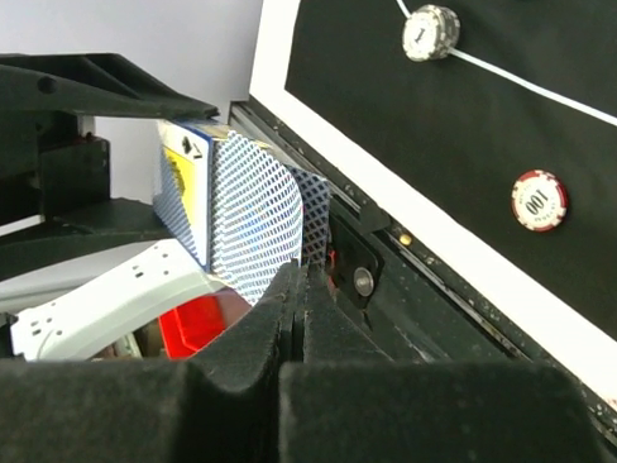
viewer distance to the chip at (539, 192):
34.0 cm
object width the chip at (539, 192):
3.8 cm
